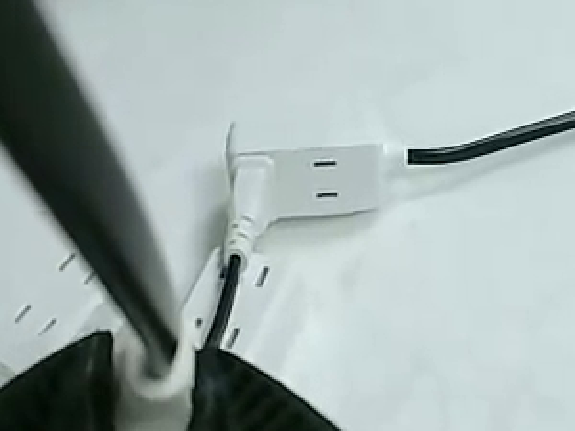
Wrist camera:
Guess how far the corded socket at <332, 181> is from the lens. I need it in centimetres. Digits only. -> 28.0
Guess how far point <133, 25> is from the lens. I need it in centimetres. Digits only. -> 38.9
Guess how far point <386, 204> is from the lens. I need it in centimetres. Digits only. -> 29.3
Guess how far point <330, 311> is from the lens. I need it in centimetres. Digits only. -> 26.9
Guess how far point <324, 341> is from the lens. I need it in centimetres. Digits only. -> 26.2
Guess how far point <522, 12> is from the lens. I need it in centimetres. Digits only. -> 34.1
